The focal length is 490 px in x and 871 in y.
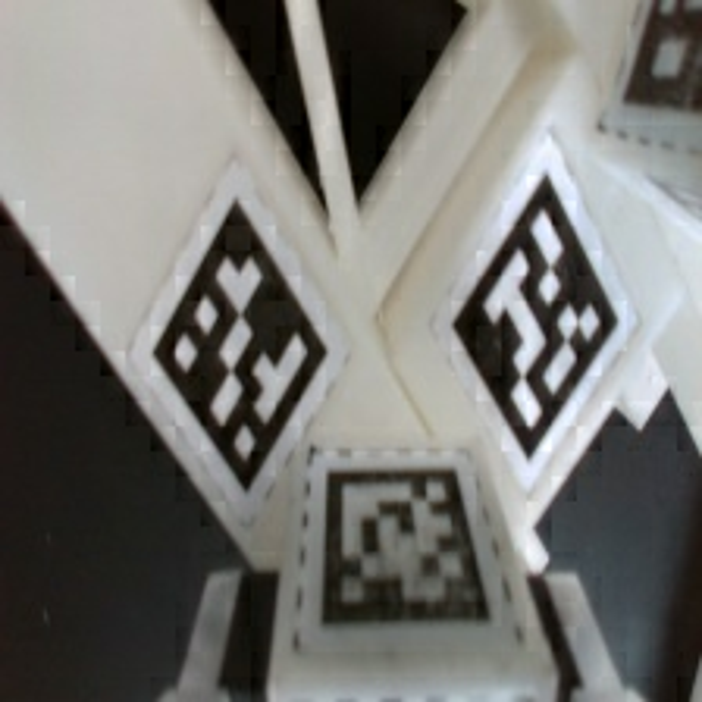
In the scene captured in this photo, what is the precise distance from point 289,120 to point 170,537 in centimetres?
9.8

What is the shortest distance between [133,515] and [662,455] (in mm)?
201

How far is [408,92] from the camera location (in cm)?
16.0

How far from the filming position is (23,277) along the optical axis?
0.547ft

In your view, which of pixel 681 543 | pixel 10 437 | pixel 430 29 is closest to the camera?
pixel 430 29

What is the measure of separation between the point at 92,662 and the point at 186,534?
49 millimetres

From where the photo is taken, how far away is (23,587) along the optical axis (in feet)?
0.612

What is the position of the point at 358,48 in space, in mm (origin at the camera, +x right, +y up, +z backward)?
(1, 53, -158)

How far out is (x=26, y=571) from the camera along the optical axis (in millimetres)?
185

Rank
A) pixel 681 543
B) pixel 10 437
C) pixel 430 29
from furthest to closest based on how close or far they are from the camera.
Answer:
pixel 681 543 → pixel 10 437 → pixel 430 29

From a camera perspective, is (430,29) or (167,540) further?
(167,540)

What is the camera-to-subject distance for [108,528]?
7.21 inches

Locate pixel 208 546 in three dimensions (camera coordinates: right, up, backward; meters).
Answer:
(-0.055, -0.042, -0.186)

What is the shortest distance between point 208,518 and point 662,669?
0.191 meters

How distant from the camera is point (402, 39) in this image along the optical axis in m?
0.158

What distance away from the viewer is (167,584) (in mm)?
188

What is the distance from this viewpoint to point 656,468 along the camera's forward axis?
193 mm

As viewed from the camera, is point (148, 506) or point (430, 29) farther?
point (148, 506)

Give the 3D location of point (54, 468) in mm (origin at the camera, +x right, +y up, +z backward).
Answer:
(-108, -25, -179)

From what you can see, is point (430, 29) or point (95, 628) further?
point (95, 628)

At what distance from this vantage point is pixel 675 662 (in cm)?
20.9

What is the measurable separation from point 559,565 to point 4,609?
215 millimetres

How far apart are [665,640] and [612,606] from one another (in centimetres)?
2.7
